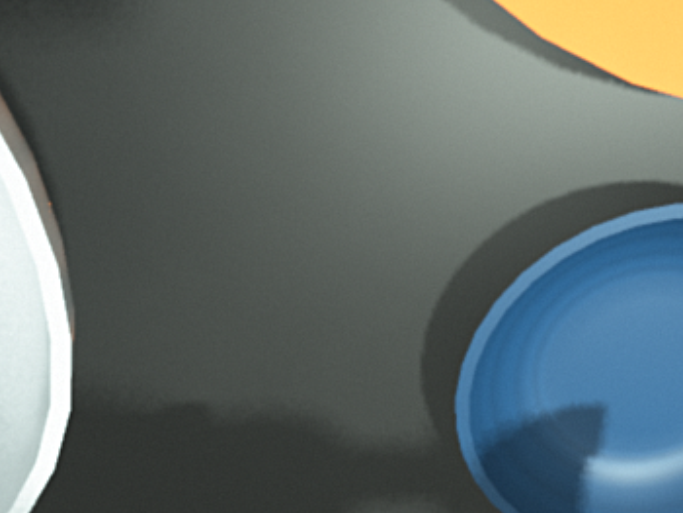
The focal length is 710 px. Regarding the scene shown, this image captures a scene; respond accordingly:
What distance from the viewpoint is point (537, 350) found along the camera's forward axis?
16.8cm

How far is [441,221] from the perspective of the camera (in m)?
0.163

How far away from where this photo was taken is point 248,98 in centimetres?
15.7

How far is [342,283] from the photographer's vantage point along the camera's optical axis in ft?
0.563

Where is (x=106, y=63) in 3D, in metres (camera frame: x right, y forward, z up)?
(-0.047, 0.158, 0.039)

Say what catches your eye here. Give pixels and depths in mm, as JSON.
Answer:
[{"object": "bowl", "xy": [670, 379], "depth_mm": 168}]

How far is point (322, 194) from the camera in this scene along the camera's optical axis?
6.44 inches

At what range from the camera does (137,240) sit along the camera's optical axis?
0.567ft

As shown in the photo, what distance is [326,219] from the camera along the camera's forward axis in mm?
166

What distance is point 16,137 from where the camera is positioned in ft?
0.397
